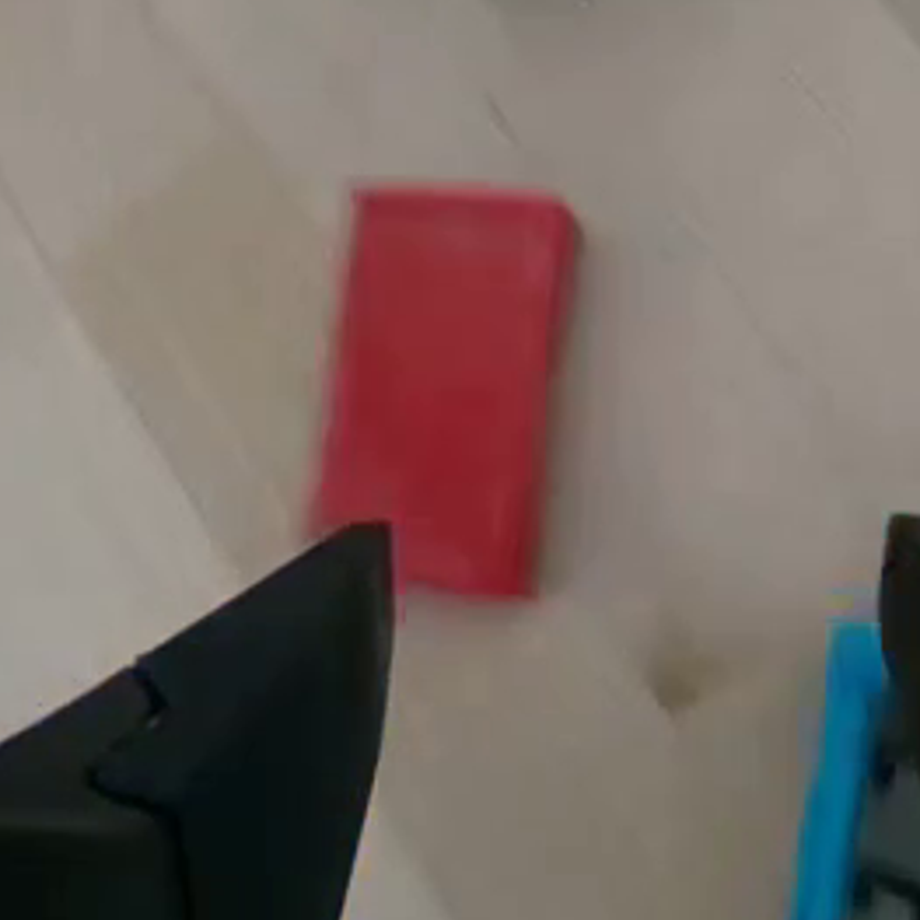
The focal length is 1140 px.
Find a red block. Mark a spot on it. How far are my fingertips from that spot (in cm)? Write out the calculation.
Where the fingertips would meet: pixel (651, 571), depth ~ 10.9 cm
Red block: pixel (449, 386), depth ~ 17.1 cm
Ahead = object depth - fingertip depth = 17.1 - 10.9 = 6.2 cm
Right of the fingertips ~ -2.4 cm
Down from the fingertips ~ -1.7 cm
Total distance = sqrt(ahead**2 + right**2 + down**2) = sqrt(6.2**2 + (-2.4)**2 + (-1.7)**2) = 6.9 cm
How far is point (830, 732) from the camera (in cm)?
15.3
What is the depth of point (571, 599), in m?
0.177
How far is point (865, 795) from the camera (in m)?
0.151
